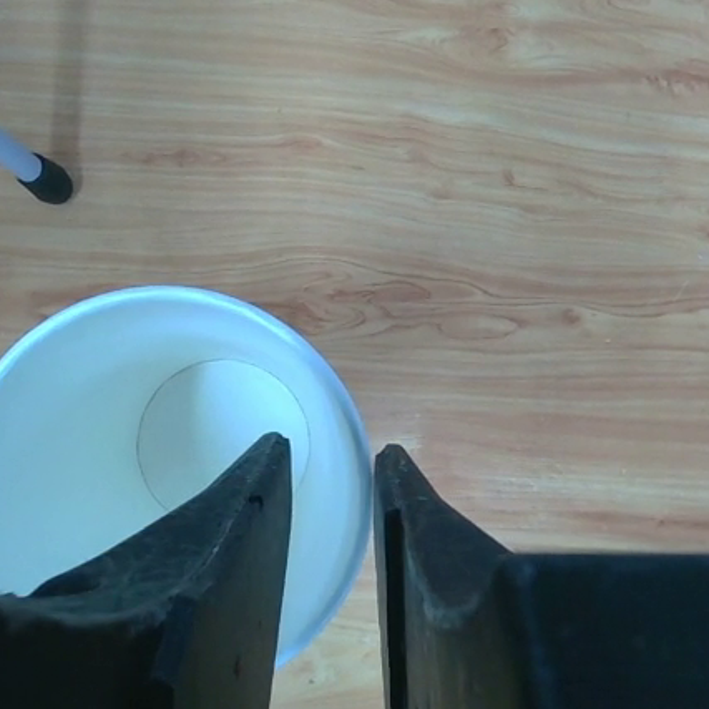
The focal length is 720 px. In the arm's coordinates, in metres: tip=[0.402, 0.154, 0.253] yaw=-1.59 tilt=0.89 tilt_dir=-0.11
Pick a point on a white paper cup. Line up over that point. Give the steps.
White paper cup: pixel (108, 409)
Spot straight below the gripper: (307, 400)
Offset right in the picture ≈ -0.061 m
Offset up in the picture ≈ 0.006 m
Picture right, in the arm's axes = (cos(yaw), sin(yaw)) = (cos(-1.59), sin(-1.59)) = (-0.019, -1.000)
Picture up, in the arm's axes = (-sin(yaw), cos(yaw)) = (1.000, -0.019)
Move = offset right * picture right + offset up * picture up = -0.061 * (-0.019, -1.000) + 0.006 * (1.000, -0.019) = (0.007, 0.061) m
Goal = tip + move = (0.402, 0.154) + (0.007, 0.061) = (0.409, 0.215) m
Length of the move = sqrt(0.007^2 + 0.061^2) = 0.061 m
Lined up before moving (within 0.02 m)? 0.061 >= 0.02, so no
